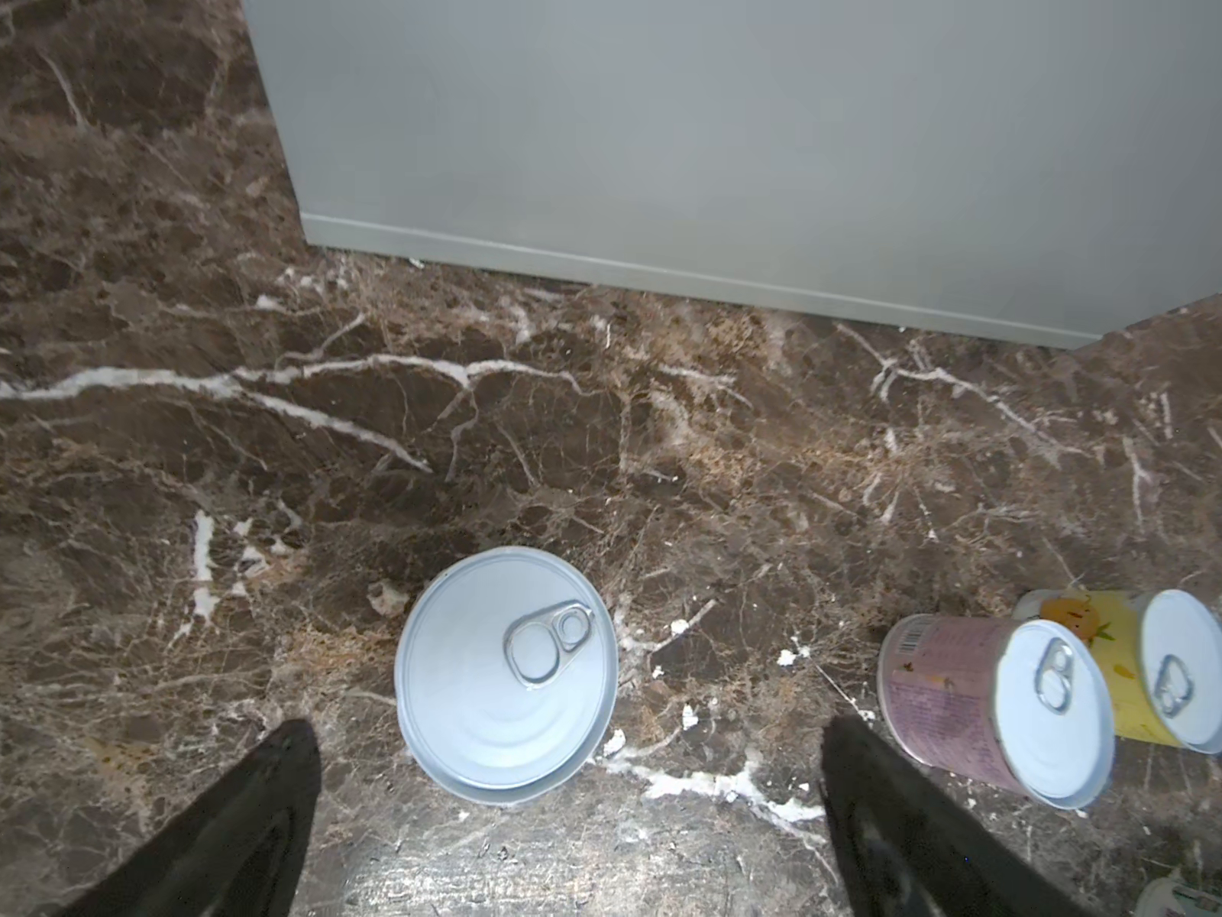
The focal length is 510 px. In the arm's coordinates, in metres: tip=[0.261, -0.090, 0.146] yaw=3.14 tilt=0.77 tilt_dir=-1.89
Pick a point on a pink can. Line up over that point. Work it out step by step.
Pink can: at (990, 689)
Where the gripper would land: (492, 688)
Error right in the picture ~ 0.222 m
Error up in the picture ~ -0.011 m
Picture right, in the arm's axes = (cos(yaw), sin(yaw)) = (cos(3.14), sin(3.14)) = (-1.000, 0.002)
Picture up, in the arm's axes = (-sin(yaw), cos(yaw)) = (-0.002, -1.000)
Move = error right * picture right + error up * picture up = 0.222 * (-1.000, 0.002) + (-0.011) * (-0.002, -1.000) = (-0.222, 0.011) m
New position = tip + move = (0.261, -0.090) + (-0.222, 0.011) = (0.039, -0.079) m
Length of the move = sqrt((-0.222)**2 + 0.011**2) = 0.222 m
Lined up already (within 0.02 m)? 0.222 >= 0.02, so no
